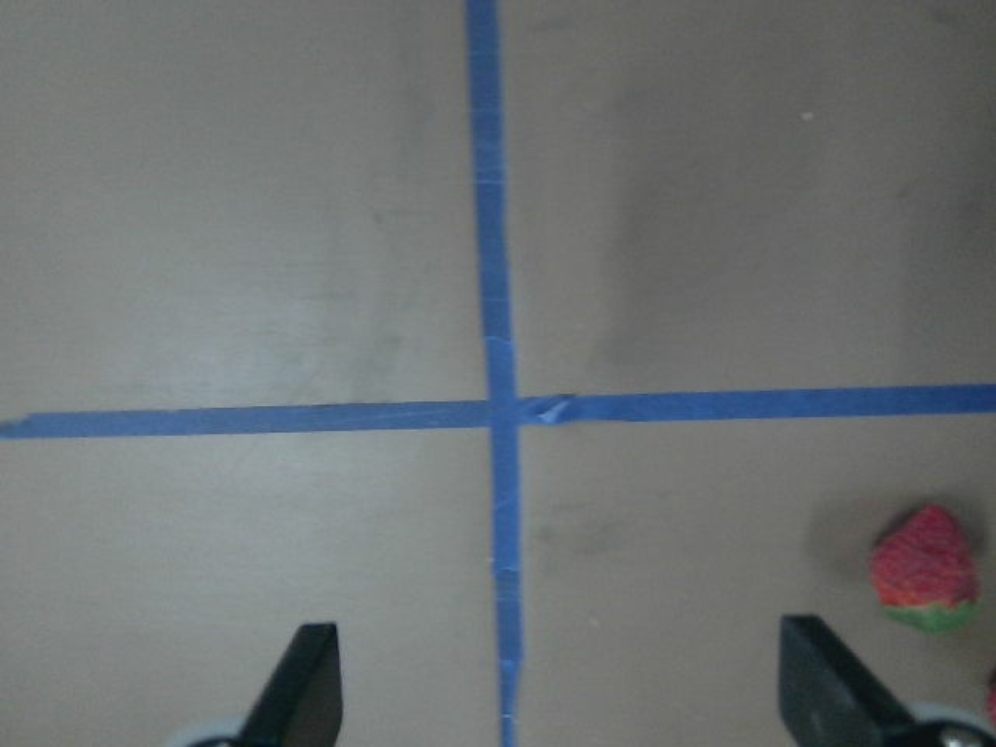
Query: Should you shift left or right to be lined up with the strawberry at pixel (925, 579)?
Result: right
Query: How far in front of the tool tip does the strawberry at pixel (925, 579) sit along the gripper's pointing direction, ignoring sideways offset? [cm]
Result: 7.7 centimetres
